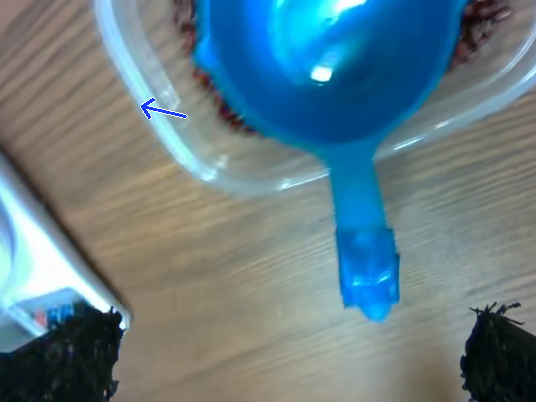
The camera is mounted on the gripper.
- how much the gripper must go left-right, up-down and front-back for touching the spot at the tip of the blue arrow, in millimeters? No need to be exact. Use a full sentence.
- The arm brings its fingertips to the spot at the tip of the blue arrow by translating the gripper 95 mm left, 31 mm up and 151 mm forward.
